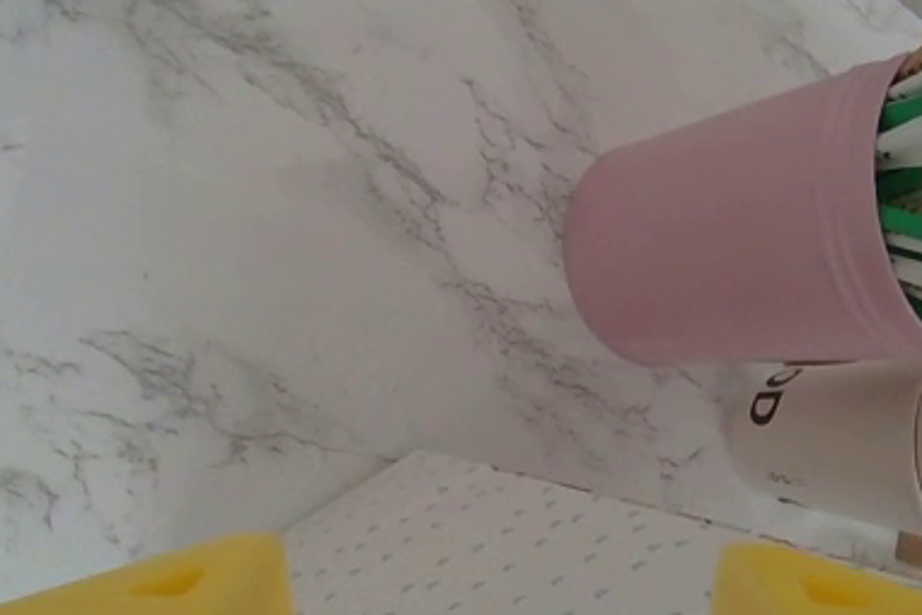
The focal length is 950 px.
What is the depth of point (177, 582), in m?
0.081
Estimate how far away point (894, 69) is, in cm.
30.6
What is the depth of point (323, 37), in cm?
36.7
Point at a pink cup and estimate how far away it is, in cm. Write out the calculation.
Position in the image: (722, 238)
Edges: (724, 116), (766, 359)
Apparent span = sqrt((766 - 724)^2 + (359 - 116)^2) = 247 px
True span ≈ 9.6 cm
Depth = focal length * true span / apparent span = 950 * 9.6 / 247 = 36.9 cm
